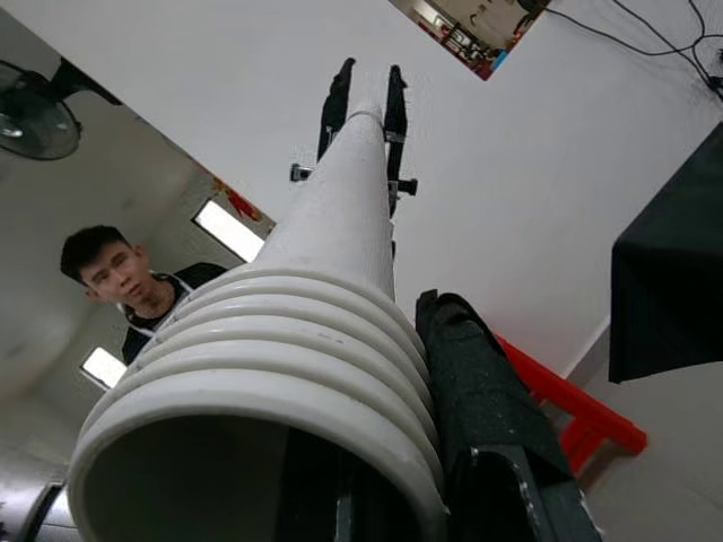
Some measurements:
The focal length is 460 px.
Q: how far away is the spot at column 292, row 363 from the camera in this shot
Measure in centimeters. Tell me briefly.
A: 6.2 centimeters from the camera.
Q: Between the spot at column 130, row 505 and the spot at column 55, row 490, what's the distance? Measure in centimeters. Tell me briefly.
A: Close to 25.5 centimeters.
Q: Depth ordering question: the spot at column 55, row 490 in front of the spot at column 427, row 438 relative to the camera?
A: No
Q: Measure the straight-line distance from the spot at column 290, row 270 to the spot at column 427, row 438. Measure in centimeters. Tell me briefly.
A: About 3.2 centimeters, straight-line.
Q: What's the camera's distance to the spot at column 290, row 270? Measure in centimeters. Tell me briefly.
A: Around 7.2 centimeters.
